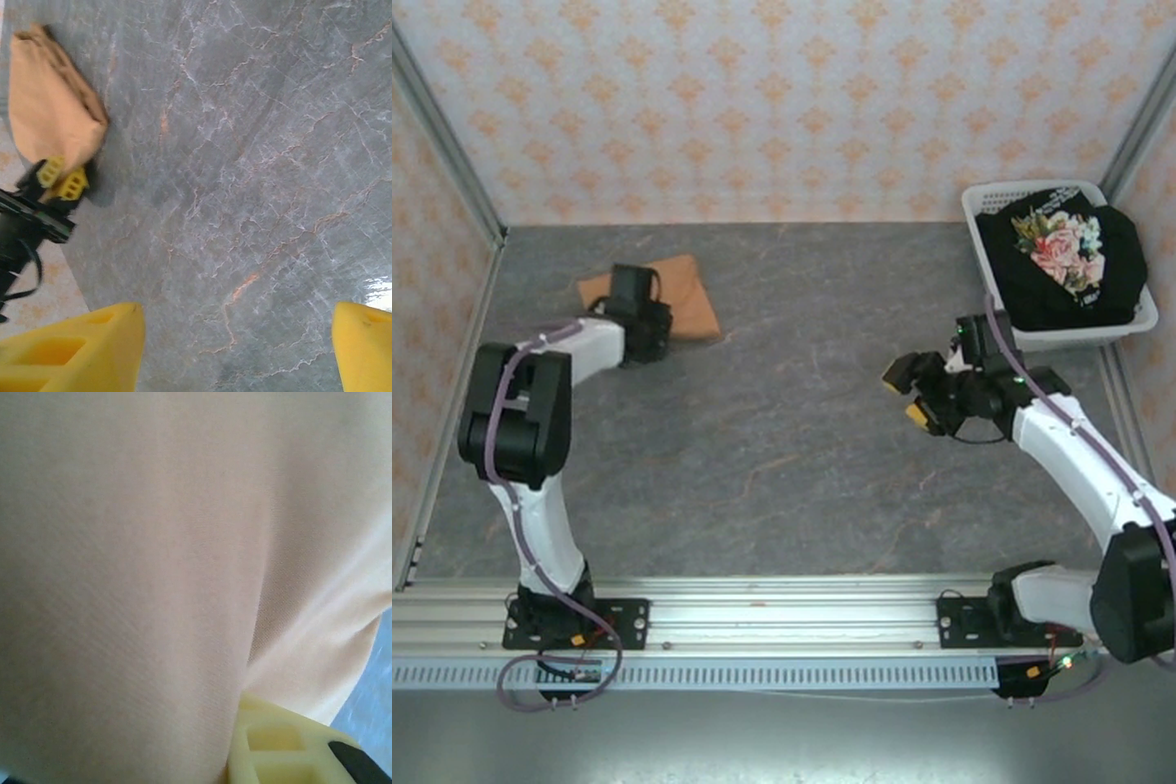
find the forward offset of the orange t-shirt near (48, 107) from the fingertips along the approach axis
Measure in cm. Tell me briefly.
Around 36.6 cm to go.

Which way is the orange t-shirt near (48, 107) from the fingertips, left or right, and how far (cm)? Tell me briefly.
Approximately 25.2 cm left.

